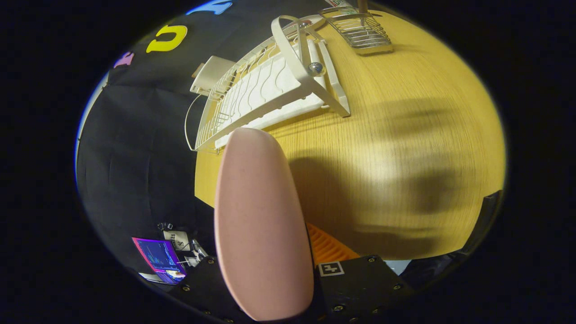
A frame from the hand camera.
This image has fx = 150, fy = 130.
Is the point at (324, 172) further away from the camera than the point at (229, 71)?
Answer:
No
Give me the depth of the point at (418, 169).
Answer:
About 10.1 cm
please estimate depth for the point at (352, 137)
Answer:
About 15.2 cm
What distance separates the point at (333, 138) from the camera?
Answer:
About 16.9 cm
I'm trying to figure out if the point at (330, 211) or the point at (253, 105) is closer to the camera. Which?
Answer:
The point at (330, 211)
need distance the point at (352, 137) to the point at (333, 138)
Answer:
About 2.4 cm
